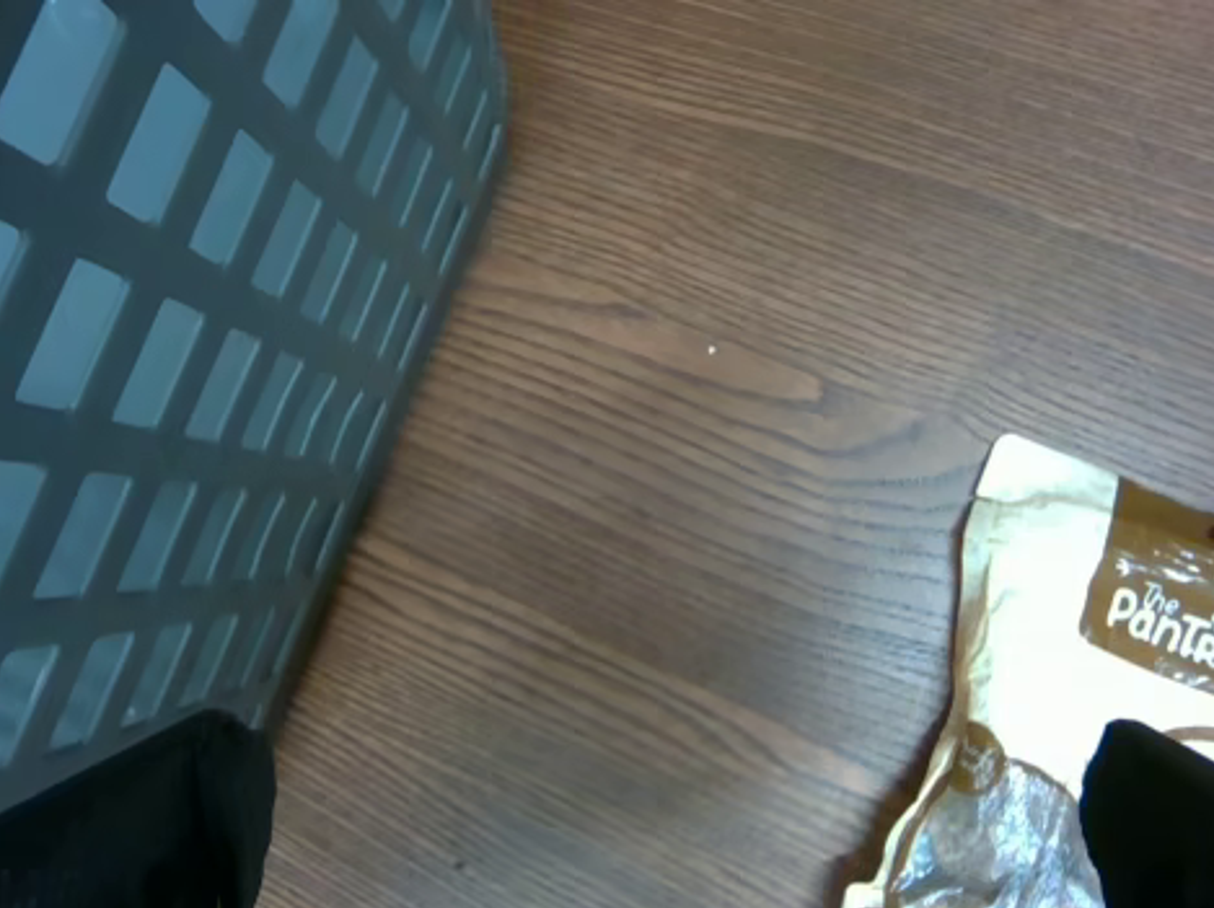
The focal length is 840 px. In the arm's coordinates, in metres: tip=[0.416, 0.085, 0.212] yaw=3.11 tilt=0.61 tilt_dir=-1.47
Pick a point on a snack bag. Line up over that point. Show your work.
Snack bag: pixel (1166, 616)
Where the gripper would land: (711, 644)
Gap right in the image ≈ 0.150 m
Gap up in the image ≈ 0.012 m
Image right, in the arm's axes = (cos(yaw), sin(yaw)) = (cos(3.11), sin(3.11)) = (-1.000, 0.032)
Image up, in the arm's axes = (-sin(yaw), cos(yaw)) = (-0.032, -1.000)
Move = gap right × image right + gap up × image up = 0.150 × (-1.000, 0.032) + 0.012 × (-0.032, -1.000) = (-0.150, -0.007) m
New position = tip + move = (0.416, 0.085) + (-0.150, -0.007) = (0.266, 0.078) m
Distance to move = √((-0.150)² + (-0.007)²) = 0.150 m
Lined up before moving (within 0.02 m)? 0.150 ≥ 0.02, so no
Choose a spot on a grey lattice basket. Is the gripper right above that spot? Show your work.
Grey lattice basket: pixel (159, 184)
Where the gripper would land: (711, 644)
Gap right in the image ≈ -0.094 m
Gap up in the image ≈ 0.092 m
Image right, in the arm's axes = (cos(yaw), sin(yaw)) = (cos(3.11), sin(3.11)) = (-1.000, 0.032)
Image up, in the arm's axes = (-sin(yaw), cos(yaw)) = (-0.032, -1.000)
Move = gap right × image right + gap up × image up = -0.094 × (-1.000, 0.032) + 0.092 × (-0.032, -1.000) = (0.091, -0.095) m
New position = tip + move = (0.416, 0.085) + (0.091, -0.095) = (0.507, -0.010) m
Distance to move = √(0.091² + (-0.095)²) = 0.132 m
Lined up (within 0.02 m)? 0.132 ≥ 0.02, so no
